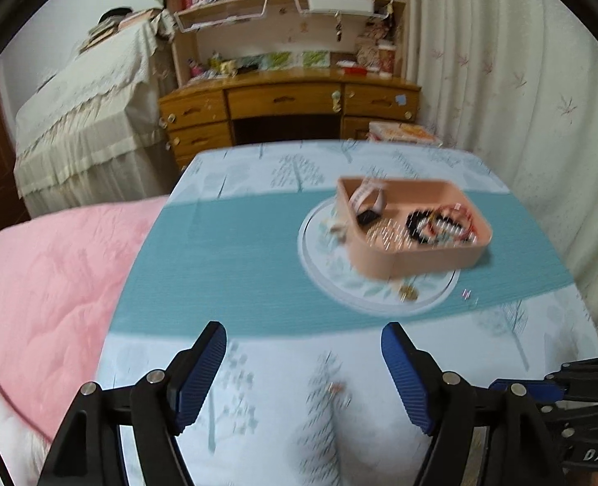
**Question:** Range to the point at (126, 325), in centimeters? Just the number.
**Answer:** 22.7

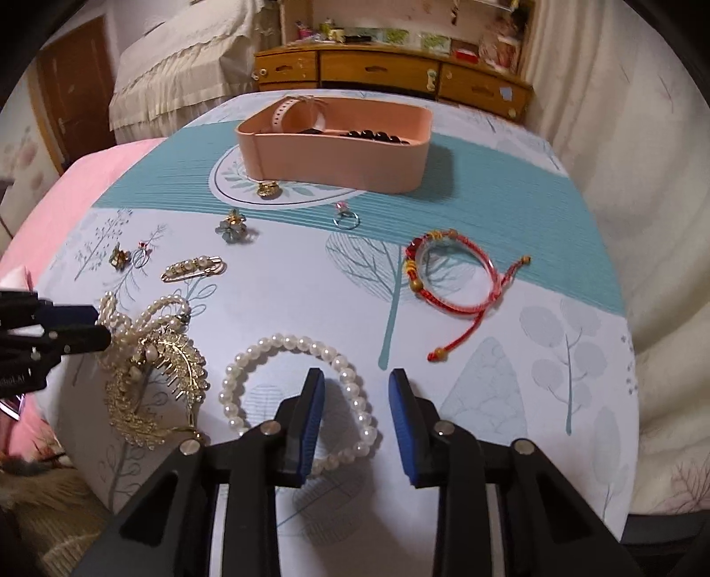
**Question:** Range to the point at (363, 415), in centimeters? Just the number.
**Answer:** 11.9

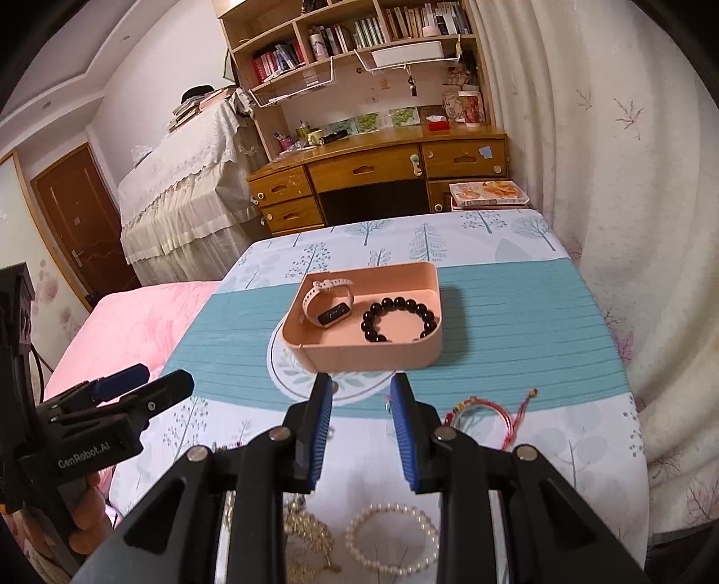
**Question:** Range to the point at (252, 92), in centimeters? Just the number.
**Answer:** 101.4

